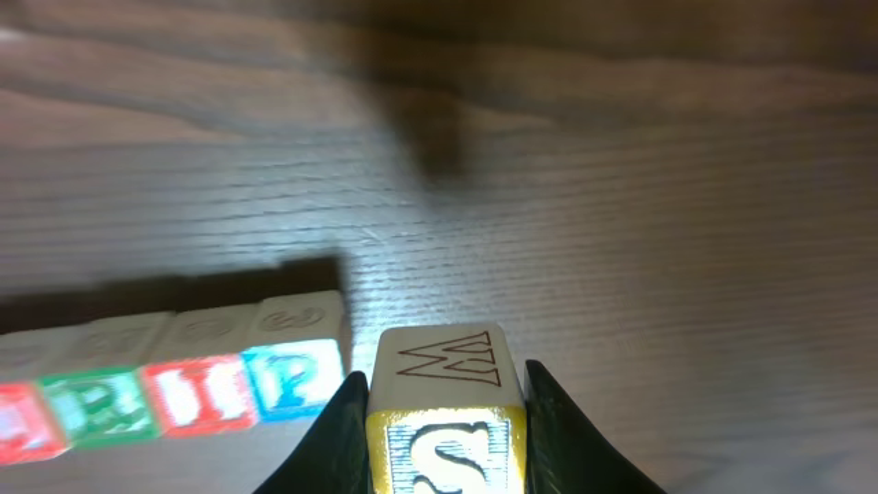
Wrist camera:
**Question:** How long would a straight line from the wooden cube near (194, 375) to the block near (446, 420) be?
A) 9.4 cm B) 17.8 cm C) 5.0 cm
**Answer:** A)

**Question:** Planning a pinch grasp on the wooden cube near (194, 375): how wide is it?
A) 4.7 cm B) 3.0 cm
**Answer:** B)

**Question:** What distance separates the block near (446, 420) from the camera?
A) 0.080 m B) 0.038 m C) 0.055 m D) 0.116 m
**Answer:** A)

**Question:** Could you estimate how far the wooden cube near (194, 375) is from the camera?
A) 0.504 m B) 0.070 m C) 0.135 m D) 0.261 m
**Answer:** C)

